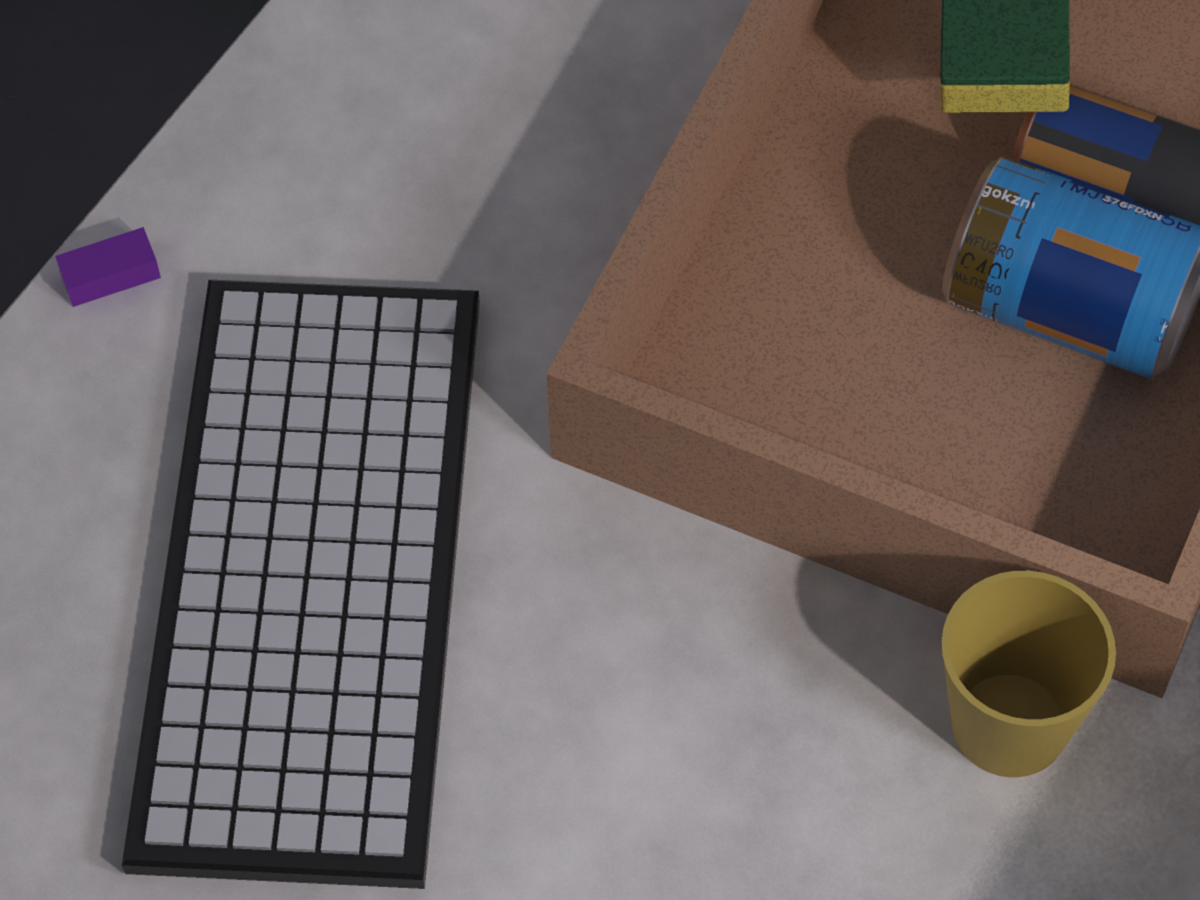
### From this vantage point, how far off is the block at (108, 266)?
Depth: 1.44 m.

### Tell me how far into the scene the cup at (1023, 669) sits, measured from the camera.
Around 1.33 m.

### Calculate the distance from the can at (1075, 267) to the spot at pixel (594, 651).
Straight line: 0.28 m.

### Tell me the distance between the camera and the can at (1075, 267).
I'd say 1.37 m.

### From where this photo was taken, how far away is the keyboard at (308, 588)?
1.35 m.

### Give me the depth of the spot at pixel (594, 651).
I'd say 1.35 m.

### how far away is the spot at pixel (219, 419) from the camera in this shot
Maybe 1.39 m.

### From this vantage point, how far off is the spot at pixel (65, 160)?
About 2.56 m from the camera.

